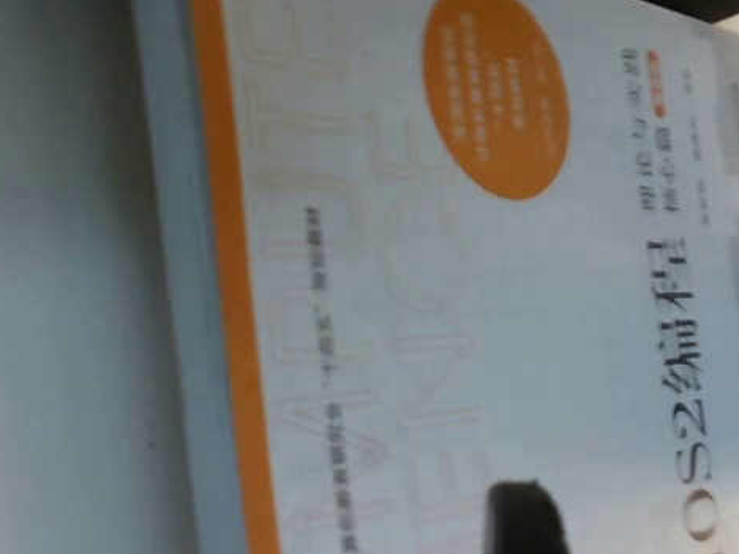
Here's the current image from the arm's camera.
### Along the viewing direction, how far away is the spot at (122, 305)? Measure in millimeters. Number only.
206

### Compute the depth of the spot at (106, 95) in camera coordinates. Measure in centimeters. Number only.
21.3

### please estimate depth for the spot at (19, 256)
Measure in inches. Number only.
7.6

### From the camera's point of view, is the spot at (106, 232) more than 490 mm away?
no

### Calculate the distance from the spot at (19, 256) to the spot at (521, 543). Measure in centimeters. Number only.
13.4

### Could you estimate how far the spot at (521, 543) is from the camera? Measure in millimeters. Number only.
94

